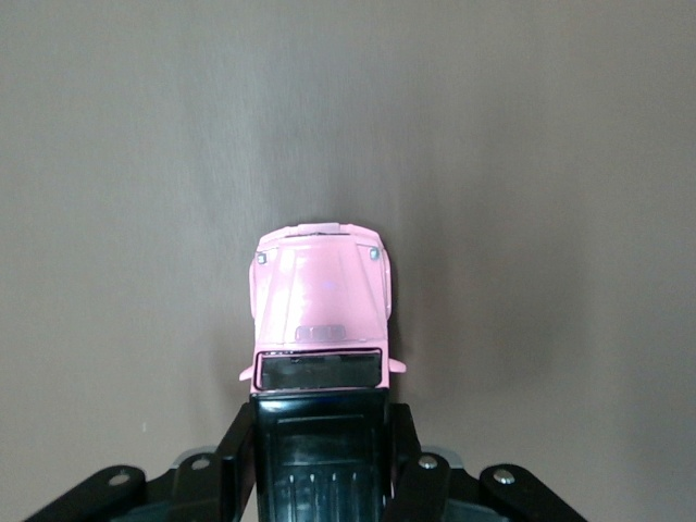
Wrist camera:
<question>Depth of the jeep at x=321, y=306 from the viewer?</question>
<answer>Roughly 14.3 centimetres</answer>
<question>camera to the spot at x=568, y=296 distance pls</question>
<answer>Roughly 17.1 centimetres</answer>
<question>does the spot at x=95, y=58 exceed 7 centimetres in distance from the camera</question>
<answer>Yes</answer>
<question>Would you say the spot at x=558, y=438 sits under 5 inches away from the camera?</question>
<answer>No</answer>
